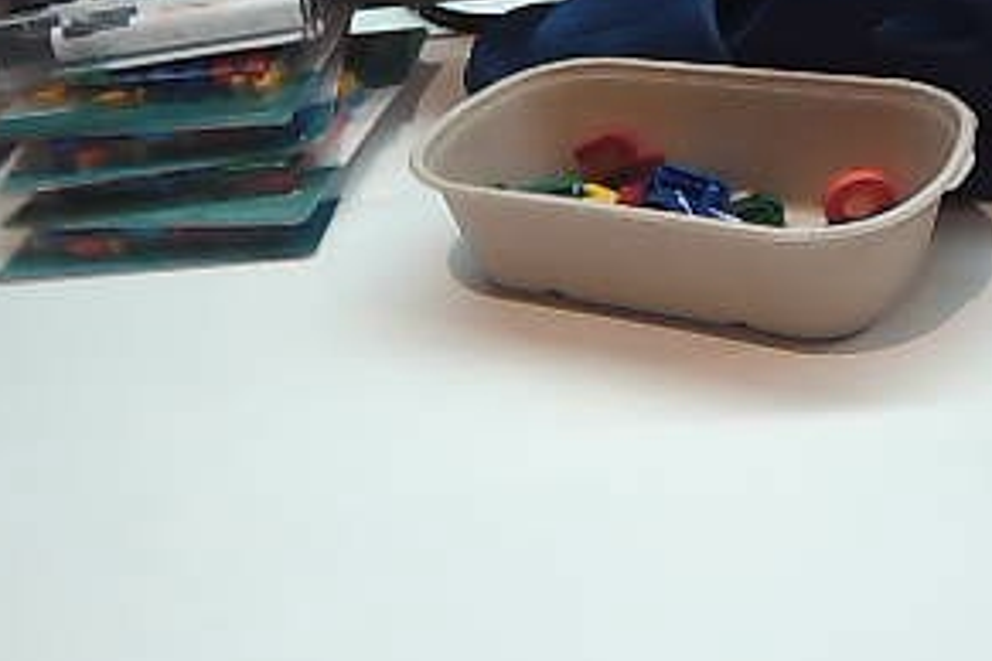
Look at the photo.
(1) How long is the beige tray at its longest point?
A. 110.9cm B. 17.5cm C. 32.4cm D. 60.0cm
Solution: B
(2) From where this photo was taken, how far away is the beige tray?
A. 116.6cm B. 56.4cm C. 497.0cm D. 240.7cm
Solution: B
